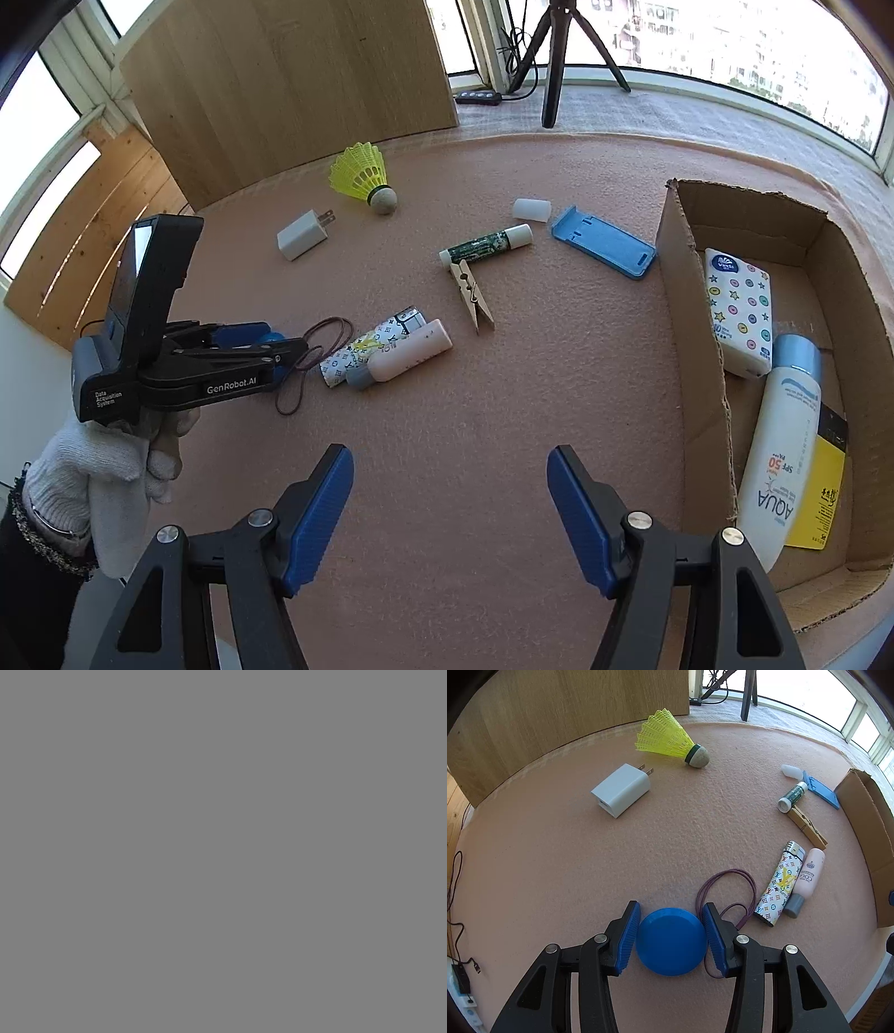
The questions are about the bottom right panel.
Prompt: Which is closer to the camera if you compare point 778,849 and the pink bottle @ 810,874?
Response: The pink bottle @ 810,874

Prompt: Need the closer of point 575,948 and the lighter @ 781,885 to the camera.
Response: Point 575,948

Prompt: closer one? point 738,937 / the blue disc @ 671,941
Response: Point 738,937

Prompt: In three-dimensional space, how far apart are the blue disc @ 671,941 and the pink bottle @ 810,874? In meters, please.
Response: ~0.129 meters

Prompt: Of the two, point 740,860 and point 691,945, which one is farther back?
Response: Point 740,860

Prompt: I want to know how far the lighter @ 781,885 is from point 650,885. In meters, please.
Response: ~0.107 meters

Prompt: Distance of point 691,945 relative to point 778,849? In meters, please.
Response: ~0.117 meters

